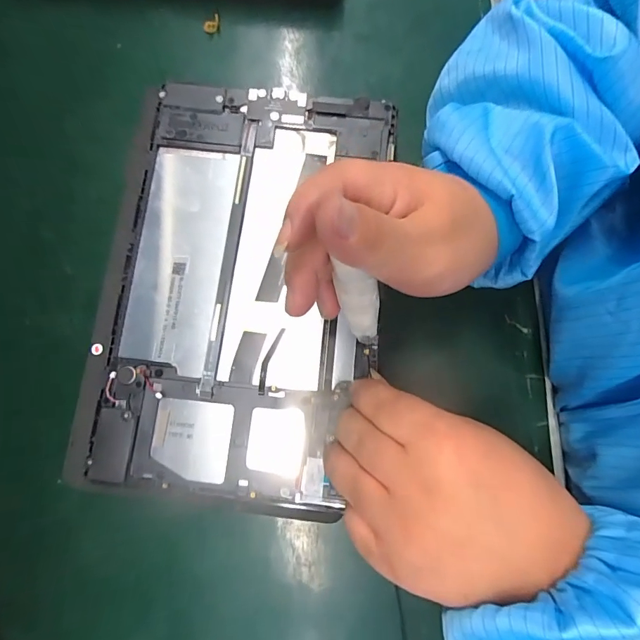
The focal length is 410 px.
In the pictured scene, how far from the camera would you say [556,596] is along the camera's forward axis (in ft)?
0.478

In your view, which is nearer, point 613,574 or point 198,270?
point 613,574

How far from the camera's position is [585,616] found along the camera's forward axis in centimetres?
13.3

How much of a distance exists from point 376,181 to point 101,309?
175mm

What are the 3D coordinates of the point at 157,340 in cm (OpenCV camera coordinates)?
(-9.2, 1.1, 23.4)

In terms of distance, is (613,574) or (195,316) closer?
(613,574)

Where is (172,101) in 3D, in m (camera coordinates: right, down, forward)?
(-0.091, -0.135, 0.254)

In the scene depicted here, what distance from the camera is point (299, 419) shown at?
0.225m

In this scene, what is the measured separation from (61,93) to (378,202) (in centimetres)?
26.3

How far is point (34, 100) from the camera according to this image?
0.941ft

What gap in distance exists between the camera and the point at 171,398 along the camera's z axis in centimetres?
22.8

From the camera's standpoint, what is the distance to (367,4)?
0.999 ft

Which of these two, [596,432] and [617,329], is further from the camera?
[596,432]

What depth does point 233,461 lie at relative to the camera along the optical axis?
0.724ft

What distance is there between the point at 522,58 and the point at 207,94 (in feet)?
0.582

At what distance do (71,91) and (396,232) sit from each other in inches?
10.69

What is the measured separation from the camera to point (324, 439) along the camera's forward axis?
0.222 meters

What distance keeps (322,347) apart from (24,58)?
0.991 feet

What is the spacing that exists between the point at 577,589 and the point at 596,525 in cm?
2.9

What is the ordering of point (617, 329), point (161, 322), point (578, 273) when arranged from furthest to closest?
point (161, 322) > point (578, 273) > point (617, 329)

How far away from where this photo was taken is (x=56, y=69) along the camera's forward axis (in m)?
0.293

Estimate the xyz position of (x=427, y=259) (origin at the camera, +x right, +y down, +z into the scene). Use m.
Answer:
(0.044, -0.025, 0.168)

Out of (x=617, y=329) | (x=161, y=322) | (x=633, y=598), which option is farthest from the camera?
(x=161, y=322)
